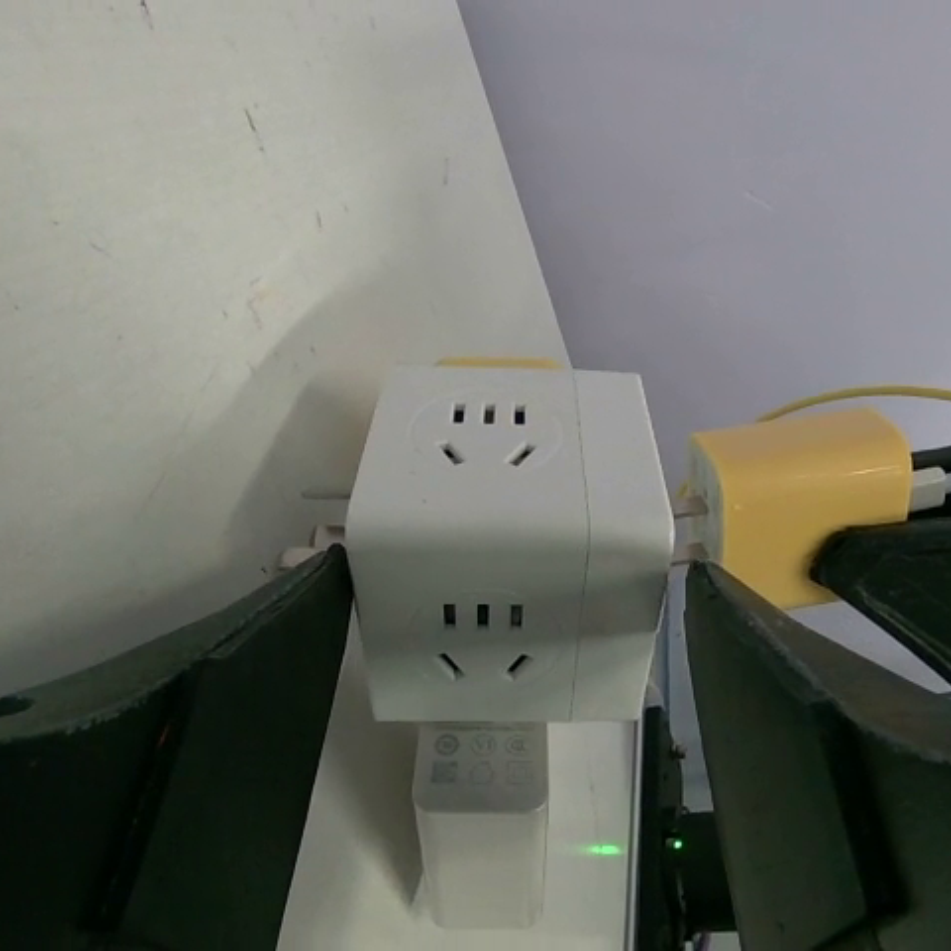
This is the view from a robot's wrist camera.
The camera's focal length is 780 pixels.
| the yellow plug at (779,484) offset left or right of the gripper (millimetres; count right as positive) | 55 |
| the yellow plug at (779,484) approach depth from fingertips (millimetres) | 22 |
| the white socket block at (512,514) from gripper fingertips (millimetres) | 17 |
